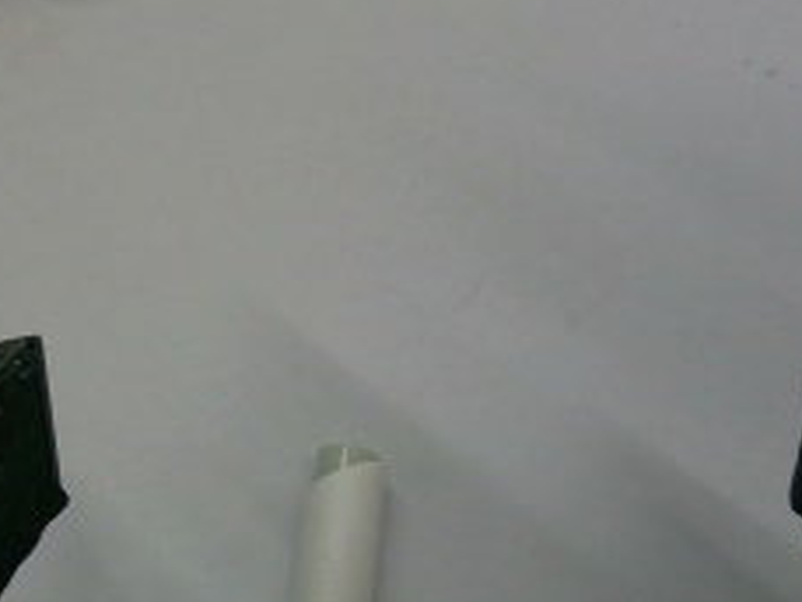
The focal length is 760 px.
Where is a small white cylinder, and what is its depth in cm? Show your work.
Location: (334, 565)
Edges: (292, 584), (372, 595)
Span in pixels = sqrt((372 - 292)^2 + (595 - 584)^2) = 81 px
Actual span ≈ 1.2 cm
Depth = focal length * actual span / span in pixels = 760 * 1.2 / 81 = 11.3 cm
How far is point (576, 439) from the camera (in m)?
0.126
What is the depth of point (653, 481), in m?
0.121
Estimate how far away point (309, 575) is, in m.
0.115
